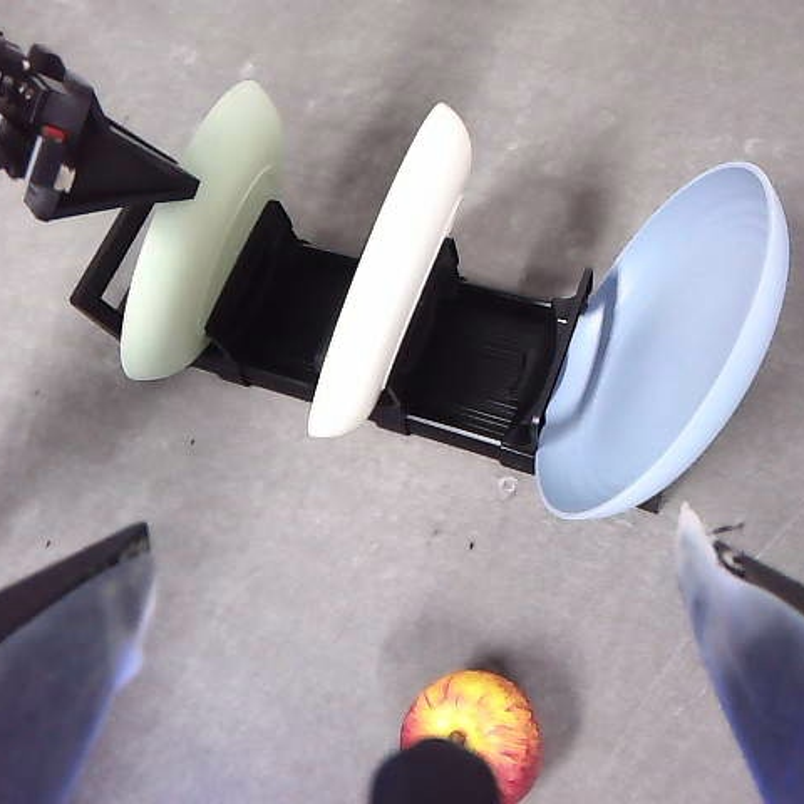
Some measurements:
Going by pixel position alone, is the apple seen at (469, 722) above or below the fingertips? In the shot, the apple seen at (469, 722) is below the fingertips.
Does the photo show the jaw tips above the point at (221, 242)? No.
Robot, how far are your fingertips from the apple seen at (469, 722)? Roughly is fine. Close to 0.04 metres.
